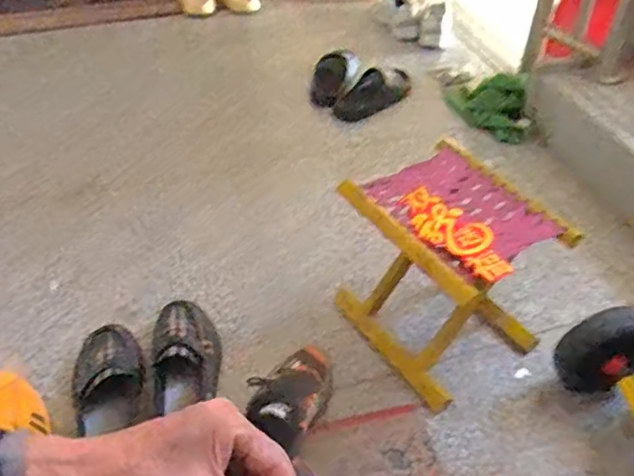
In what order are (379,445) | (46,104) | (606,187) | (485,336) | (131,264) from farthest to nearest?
1. (46,104)
2. (606,187)
3. (131,264)
4. (485,336)
5. (379,445)

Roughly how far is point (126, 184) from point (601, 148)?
3.334 feet

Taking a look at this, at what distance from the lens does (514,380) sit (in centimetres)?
94.8

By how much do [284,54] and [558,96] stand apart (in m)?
0.787

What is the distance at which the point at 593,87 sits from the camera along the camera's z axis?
52.30 inches

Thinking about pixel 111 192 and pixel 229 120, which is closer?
pixel 111 192

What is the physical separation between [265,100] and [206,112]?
0.557ft

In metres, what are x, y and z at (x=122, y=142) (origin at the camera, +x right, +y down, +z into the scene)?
(-0.437, -0.216, 1.388)

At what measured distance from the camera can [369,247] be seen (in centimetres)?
116.3

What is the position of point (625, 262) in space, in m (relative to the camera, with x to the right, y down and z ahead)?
(0.582, 0.047, 1.125)

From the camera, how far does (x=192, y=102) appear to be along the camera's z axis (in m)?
1.531

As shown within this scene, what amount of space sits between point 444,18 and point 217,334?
3.843ft

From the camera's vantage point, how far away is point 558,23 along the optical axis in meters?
1.377

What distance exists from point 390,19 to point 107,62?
799 mm

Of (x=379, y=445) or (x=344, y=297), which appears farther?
(x=344, y=297)

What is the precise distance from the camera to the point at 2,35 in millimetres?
1762

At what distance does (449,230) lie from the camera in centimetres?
81.0

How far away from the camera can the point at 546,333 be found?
3.321 feet

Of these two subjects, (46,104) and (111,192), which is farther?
(46,104)

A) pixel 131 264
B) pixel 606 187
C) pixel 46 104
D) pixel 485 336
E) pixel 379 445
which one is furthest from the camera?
pixel 46 104

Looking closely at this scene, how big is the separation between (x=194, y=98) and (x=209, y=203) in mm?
410

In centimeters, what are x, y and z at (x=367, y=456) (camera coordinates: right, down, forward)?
(7.1, 30.8, 85.6)

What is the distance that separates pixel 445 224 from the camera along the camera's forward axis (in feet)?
2.684
